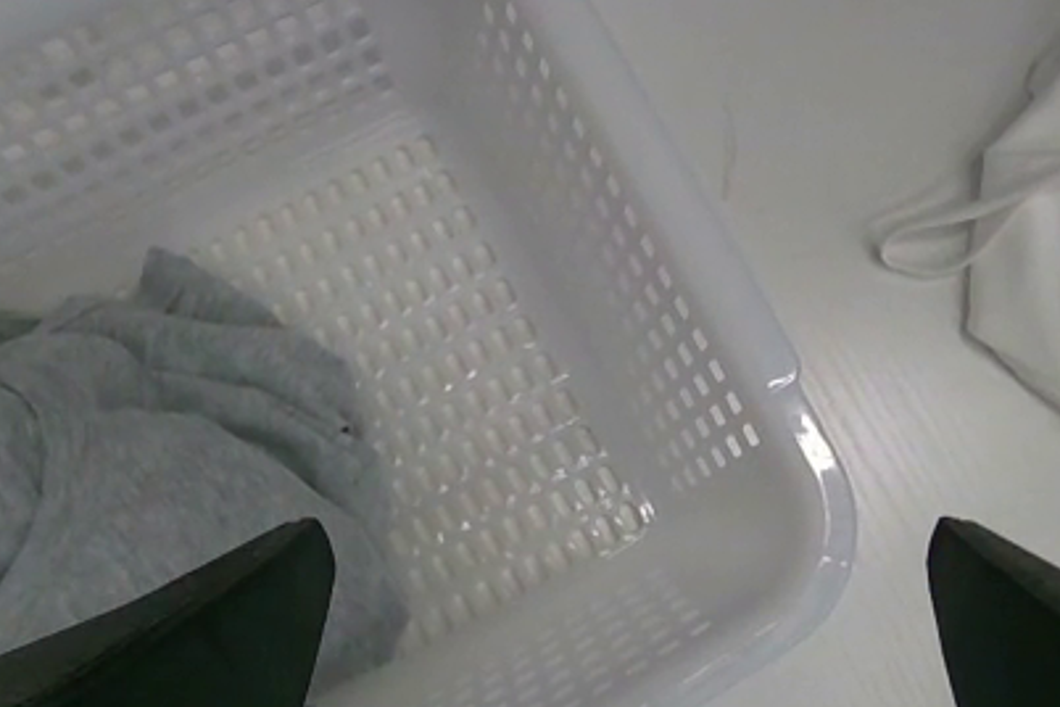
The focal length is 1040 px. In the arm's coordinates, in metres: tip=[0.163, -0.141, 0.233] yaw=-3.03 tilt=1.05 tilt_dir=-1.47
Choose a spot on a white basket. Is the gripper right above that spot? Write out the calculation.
White basket: at (805, 484)
Going straight down, the gripper lands at: (621, 568)
Gap right in the image ~ 0.049 m
Gap up in the image ~ 0.021 m
Image right, in the arm's axes = (cos(yaw), sin(yaw)) = (cos(-3.03), sin(-3.03)) = (-0.994, -0.111)
Image up, in the arm's axes = (-sin(yaw), cos(yaw)) = (0.111, -0.994)
Move = gap right * image right + gap up * image up = 0.049 * (-0.994, -0.111) + 0.021 * (0.111, -0.994) = (-0.046, -0.026) m
Target = tip + move = (0.163, -0.141) + (-0.046, -0.026) = (0.117, -0.167) m
Distance to move = sqrt((-0.046)**2 + (-0.026)**2) = 0.053 m
Lined up (within 0.02 m)? 0.053 >= 0.02, so no
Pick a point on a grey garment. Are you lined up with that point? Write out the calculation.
Grey garment: at (54, 457)
Going straight down, the gripper lands at: (621, 568)
Gap right in the image ~ -0.159 m
Gap up in the image ~ 0.029 m
Image right, in the arm's axes = (cos(yaw), sin(yaw)) = (cos(-3.03), sin(-3.03)) = (-0.994, -0.111)
Image up, in the arm's axes = (-sin(yaw), cos(yaw)) = (0.111, -0.994)
Move = gap right * image right + gap up * image up = -0.159 * (-0.994, -0.111) + 0.029 * (0.111, -0.994) = (0.161, -0.011) m
Target = tip + move = (0.163, -0.141) + (0.161, -0.011) = (0.324, -0.152) m
Distance to move = sqrt(0.161**2 + (-0.011)**2) = 0.161 m
Lined up (within 0.02 m)? 0.161 >= 0.02, so no
